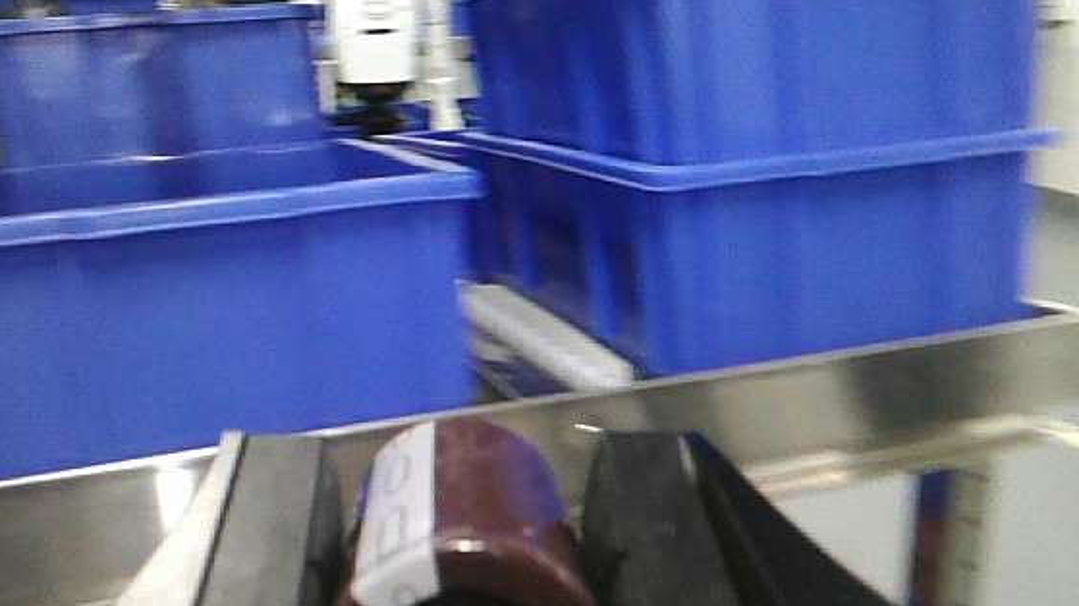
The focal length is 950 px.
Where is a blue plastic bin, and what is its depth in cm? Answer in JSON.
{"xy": [879, 24], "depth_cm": 69.3}
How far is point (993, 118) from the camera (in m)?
0.73
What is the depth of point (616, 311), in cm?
78.8
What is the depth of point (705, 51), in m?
0.67
